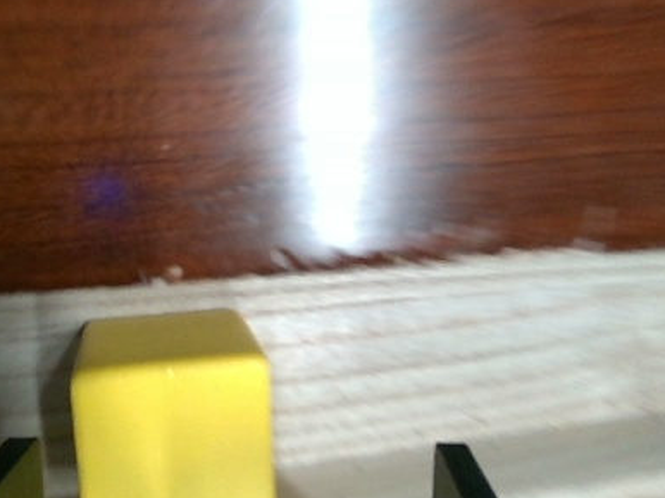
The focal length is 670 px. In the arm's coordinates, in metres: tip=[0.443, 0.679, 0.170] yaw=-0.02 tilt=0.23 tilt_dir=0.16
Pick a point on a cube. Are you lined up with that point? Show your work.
Cube: at (171, 402)
Going straight down, the gripper lands at: (244, 459)
Gap right in the picture ≈ -0.018 m
Gap up in the picture ≈ 0.016 m
Picture right, in the arm's axes = (cos(yaw), sin(yaw)) = (cos(-0.02), sin(-0.02)) = (1.000, -0.020)
Picture up, in the arm's axes = (-sin(yaw), cos(yaw)) = (0.020, 1.000)
Move = gap right · picture right + gap up · picture up = -0.018 · (1.000, -0.020) + 0.016 · (0.020, 1.000) = (-0.018, 0.016) m
Goal = tip + move = (0.443, 0.679) + (-0.018, 0.016) = (0.425, 0.695) m
Distance to move = √((-0.018)² + 0.016²) = 0.024 m
Lined up (within 0.02 m)? 0.024 ≥ 0.02, so no
